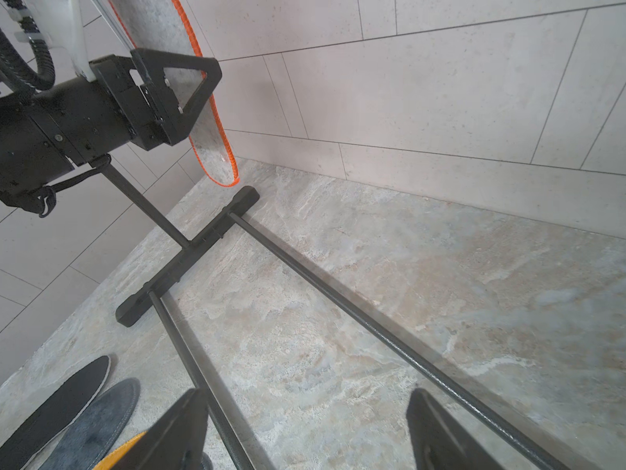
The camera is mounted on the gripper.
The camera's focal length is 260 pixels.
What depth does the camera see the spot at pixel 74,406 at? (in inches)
about 14.4 inches
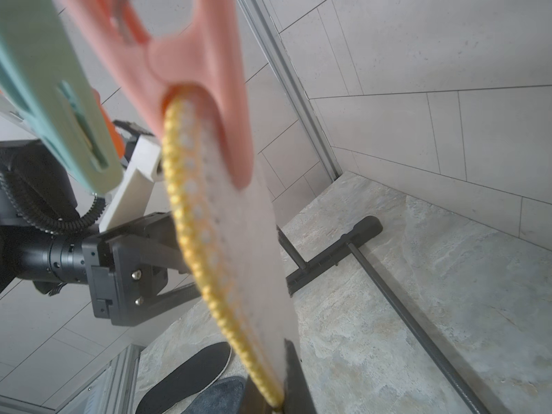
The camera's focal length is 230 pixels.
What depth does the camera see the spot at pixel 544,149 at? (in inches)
about 8.8 inches
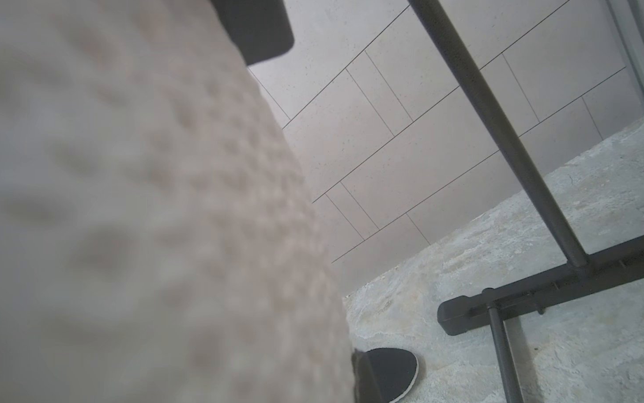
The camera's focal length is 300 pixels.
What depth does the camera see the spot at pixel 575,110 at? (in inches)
about 17.1 inches
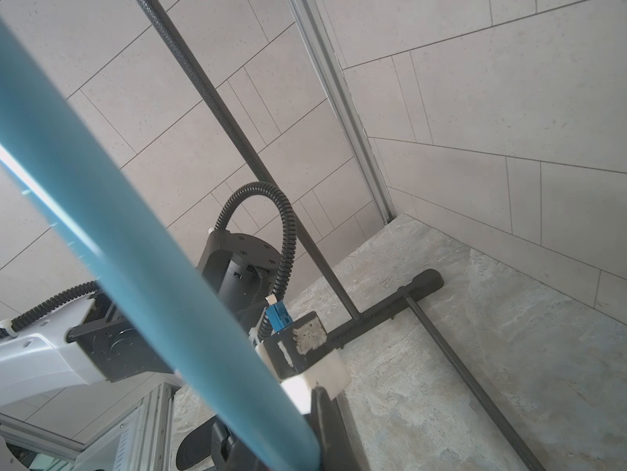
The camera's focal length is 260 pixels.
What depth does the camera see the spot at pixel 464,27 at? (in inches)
about 11.7 inches
